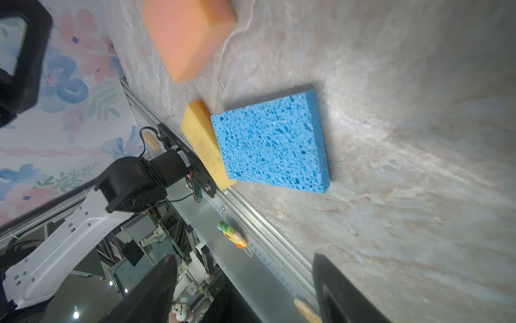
Input: Which of the yellow sponge seen at (197, 130) or the blue sponge seen at (269, 135) could a straight wire from the camera reach only using the longer length?
Output: the yellow sponge
Input: Suppose a lens blur is added that grows stronger with distance from the camera. Which of the yellow sponge seen at (197, 130) or the blue sponge seen at (269, 135) would be less blurred?
Output: the blue sponge
